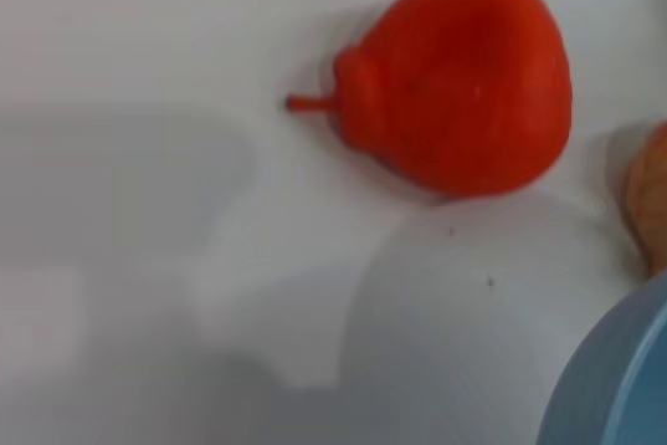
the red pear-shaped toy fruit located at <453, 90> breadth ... 7.9 centimeters
